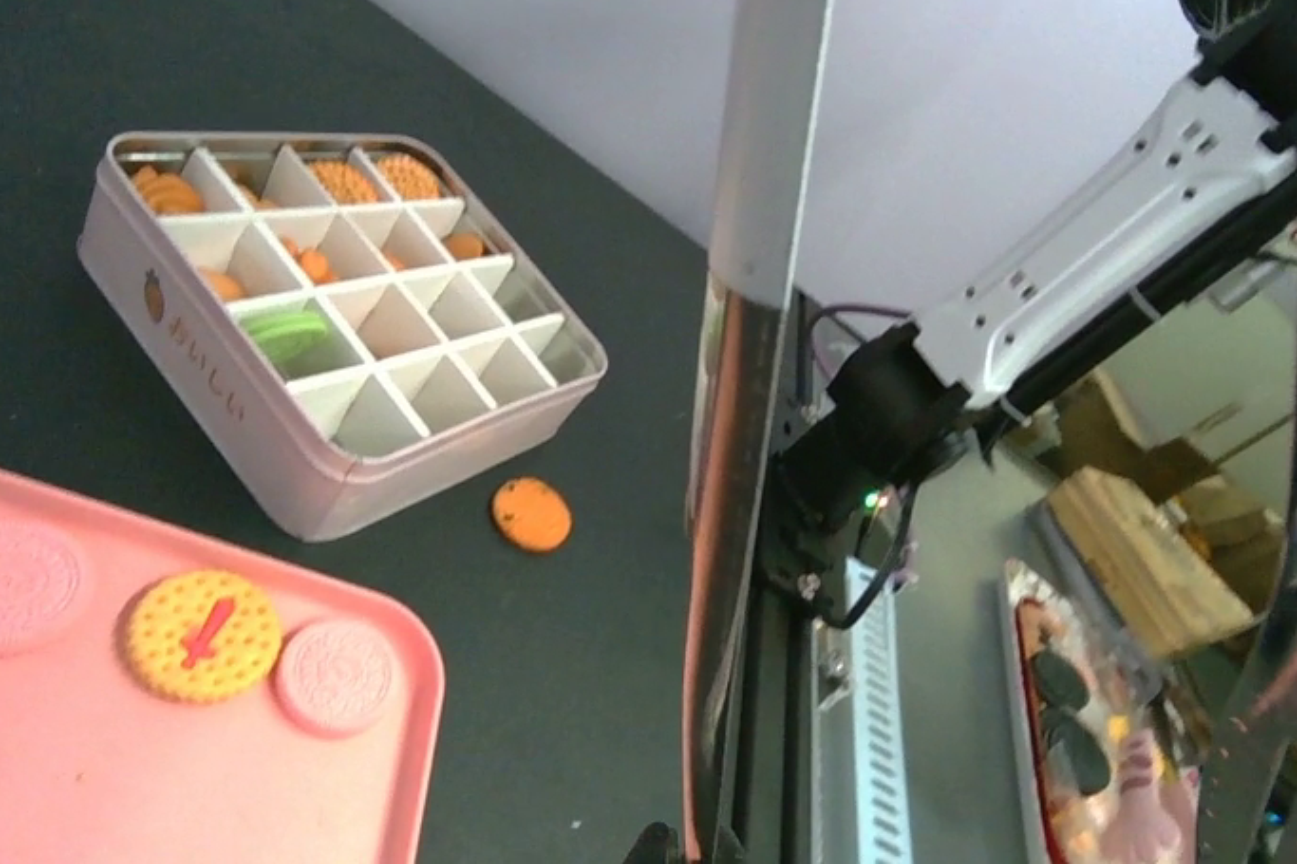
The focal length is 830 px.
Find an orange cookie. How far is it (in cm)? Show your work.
Location: (528, 504)
Edge pixels: (503, 486), (560, 543)
Apparent span = √((560 - 503)² + (543 - 486)²) = 81 px
Actual span ≈ 4.1 cm
Distance = focal length × actual span / apparent span = 830 × 4.1 / 81 = 42.0 cm
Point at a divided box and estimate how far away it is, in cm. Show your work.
Location: (321, 333)
Edge pixels: (206, 133), (469, 475)
Apparent span = √((469 - 206)² + (475 - 133)²) = 431 px
Actual span ≈ 19.3 cm
Distance = focal length × actual span / apparent span = 830 × 19.3 / 431 = 37.2 cm
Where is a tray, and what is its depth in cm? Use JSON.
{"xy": [46, 768], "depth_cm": 23.7}
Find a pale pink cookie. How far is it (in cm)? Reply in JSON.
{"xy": [2, 583], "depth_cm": 25.4}
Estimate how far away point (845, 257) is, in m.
0.81
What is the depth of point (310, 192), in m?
0.40
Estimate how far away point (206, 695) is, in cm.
26.9
